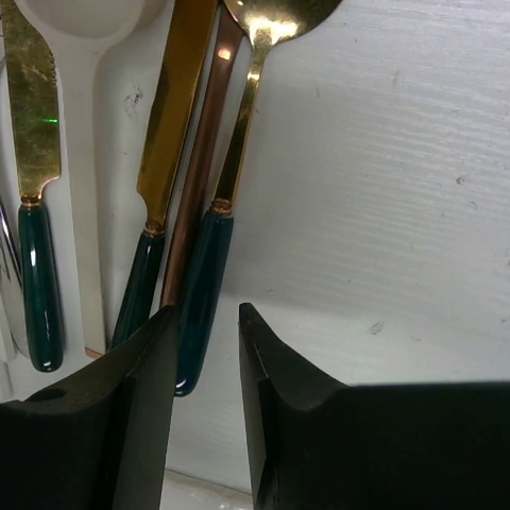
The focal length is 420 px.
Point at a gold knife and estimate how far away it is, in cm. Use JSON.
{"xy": [186, 31], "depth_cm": 12.8}
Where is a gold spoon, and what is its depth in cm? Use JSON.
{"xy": [271, 21], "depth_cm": 12.2}
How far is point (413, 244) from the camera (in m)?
0.141
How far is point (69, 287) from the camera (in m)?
0.184
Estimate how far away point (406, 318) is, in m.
0.153
